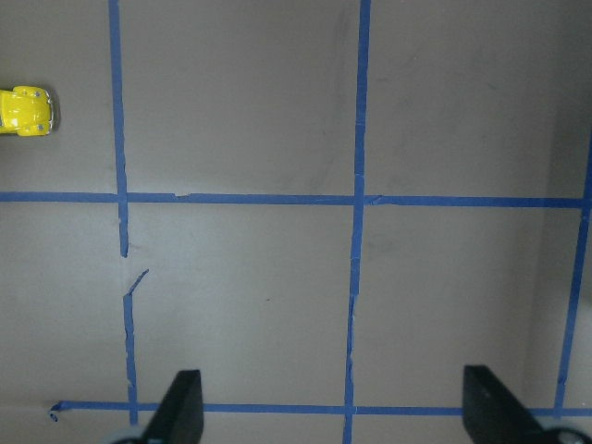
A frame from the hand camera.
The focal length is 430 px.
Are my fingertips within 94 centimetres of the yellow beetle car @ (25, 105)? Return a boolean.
true
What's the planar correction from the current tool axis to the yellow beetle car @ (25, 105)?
27.4 centimetres left / 14.0 centimetres up
